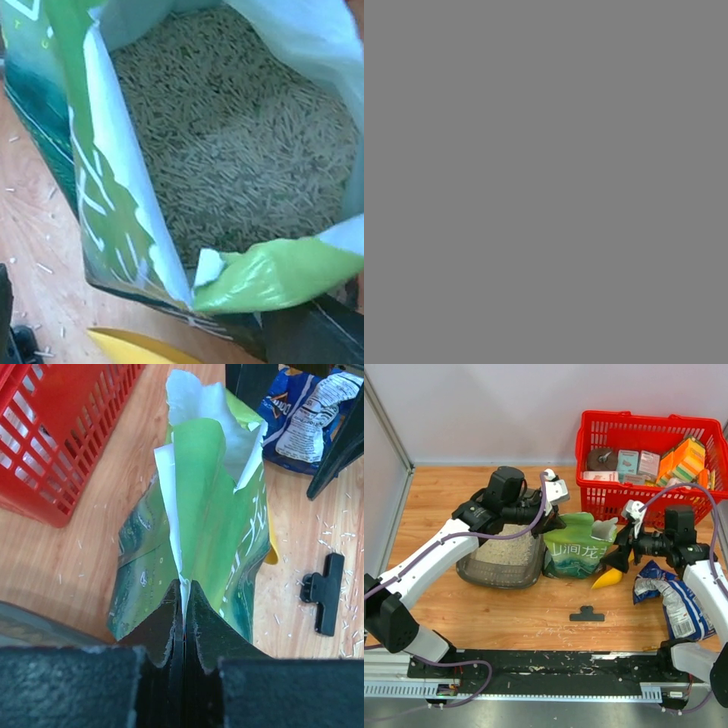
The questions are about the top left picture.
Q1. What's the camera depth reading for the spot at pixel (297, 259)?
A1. Maybe 0.103 metres.

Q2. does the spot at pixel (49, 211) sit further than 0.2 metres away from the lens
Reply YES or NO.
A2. YES

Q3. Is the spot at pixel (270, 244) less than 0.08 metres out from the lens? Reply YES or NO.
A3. NO

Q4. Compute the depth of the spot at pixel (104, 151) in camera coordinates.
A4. That's 0.121 metres.

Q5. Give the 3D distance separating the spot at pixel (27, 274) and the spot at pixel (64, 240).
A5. Best guess: 0.034 metres.

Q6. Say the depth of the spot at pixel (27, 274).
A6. 0.342 metres.

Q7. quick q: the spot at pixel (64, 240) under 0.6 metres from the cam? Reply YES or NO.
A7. YES

